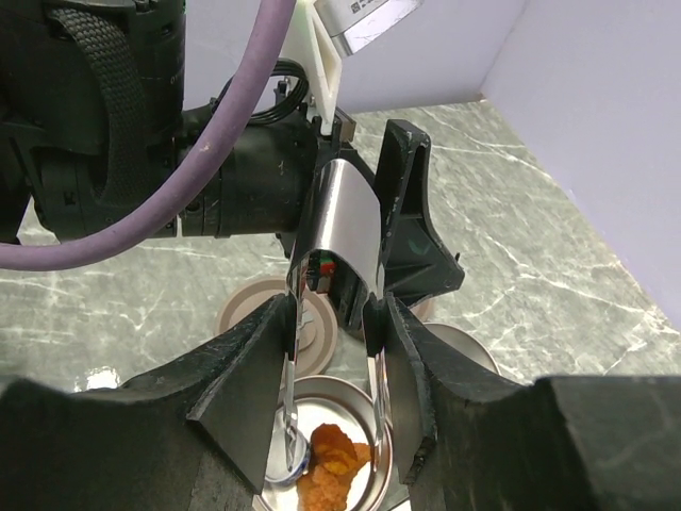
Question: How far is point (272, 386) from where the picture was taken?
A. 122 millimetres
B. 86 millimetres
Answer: A

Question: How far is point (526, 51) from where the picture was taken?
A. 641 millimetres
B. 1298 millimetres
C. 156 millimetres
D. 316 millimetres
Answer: A

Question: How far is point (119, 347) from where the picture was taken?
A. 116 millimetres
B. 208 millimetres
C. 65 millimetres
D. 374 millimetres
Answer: D

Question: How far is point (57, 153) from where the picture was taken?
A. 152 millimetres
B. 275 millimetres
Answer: A

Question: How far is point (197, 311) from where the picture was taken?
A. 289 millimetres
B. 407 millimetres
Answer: B

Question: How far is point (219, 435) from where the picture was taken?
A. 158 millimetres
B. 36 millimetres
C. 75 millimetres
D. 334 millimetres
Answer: C

